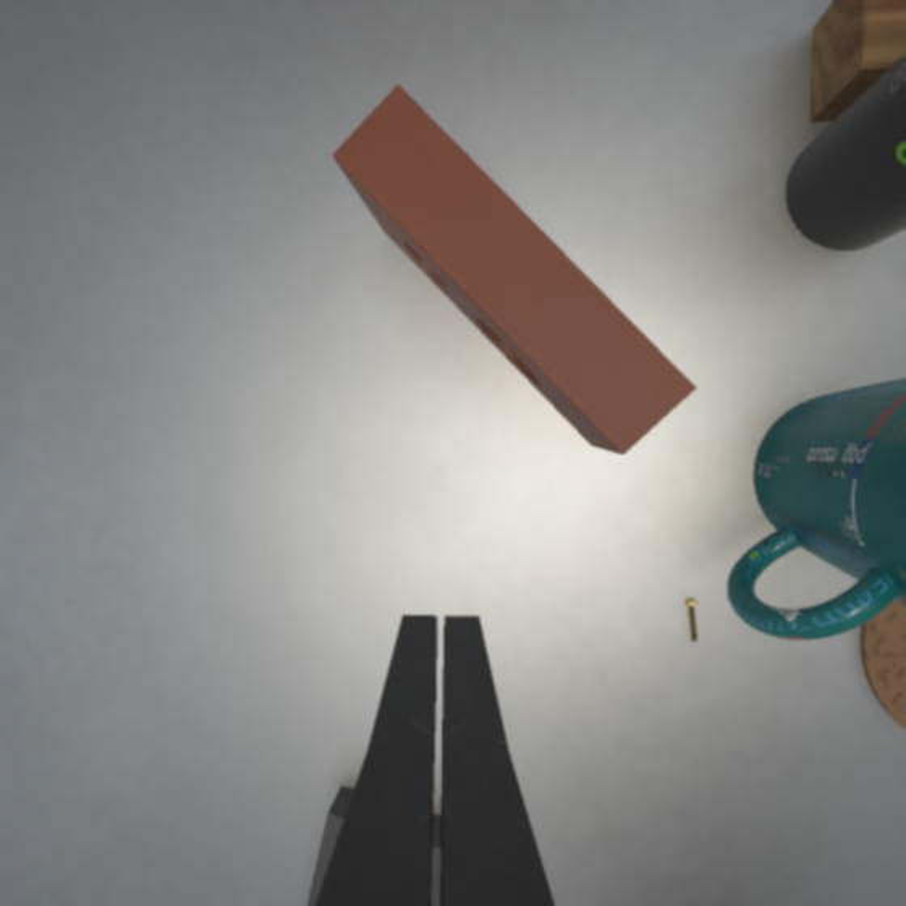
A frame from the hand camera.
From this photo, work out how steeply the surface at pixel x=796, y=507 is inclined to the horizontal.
87 degrees.
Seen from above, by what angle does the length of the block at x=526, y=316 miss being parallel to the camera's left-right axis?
46 degrees.
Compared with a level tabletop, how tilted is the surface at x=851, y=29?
90 degrees.
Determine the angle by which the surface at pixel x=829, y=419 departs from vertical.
3 degrees.
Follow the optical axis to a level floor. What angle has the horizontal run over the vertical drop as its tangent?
7 degrees.
